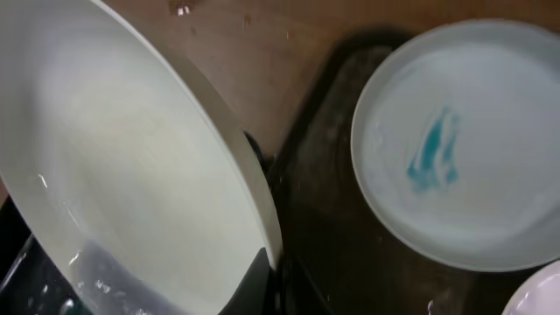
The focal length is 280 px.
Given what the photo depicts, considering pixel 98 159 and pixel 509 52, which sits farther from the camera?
pixel 509 52

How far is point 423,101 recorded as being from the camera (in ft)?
0.79

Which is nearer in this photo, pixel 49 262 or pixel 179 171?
pixel 179 171

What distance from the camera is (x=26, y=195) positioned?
0.15 meters

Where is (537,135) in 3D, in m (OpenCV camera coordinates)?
(0.215, -0.018, 0.232)

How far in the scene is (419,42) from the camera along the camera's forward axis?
236 millimetres

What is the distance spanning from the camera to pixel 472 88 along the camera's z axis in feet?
0.77

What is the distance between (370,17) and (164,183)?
25.3cm

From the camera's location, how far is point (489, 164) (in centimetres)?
23.3

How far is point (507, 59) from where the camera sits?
236 millimetres

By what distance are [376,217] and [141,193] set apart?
0.18m

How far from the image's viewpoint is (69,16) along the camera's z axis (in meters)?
0.10

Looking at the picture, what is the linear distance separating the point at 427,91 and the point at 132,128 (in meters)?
0.23

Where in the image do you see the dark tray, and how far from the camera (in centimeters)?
[319,189], 24.7 centimeters

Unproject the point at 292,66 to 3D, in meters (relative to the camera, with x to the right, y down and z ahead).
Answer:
(0.015, -0.086, 0.274)

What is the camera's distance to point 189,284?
13.1 centimetres

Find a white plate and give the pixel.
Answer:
(131, 183)

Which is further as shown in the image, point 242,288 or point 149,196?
point 149,196

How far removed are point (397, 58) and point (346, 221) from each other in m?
0.14
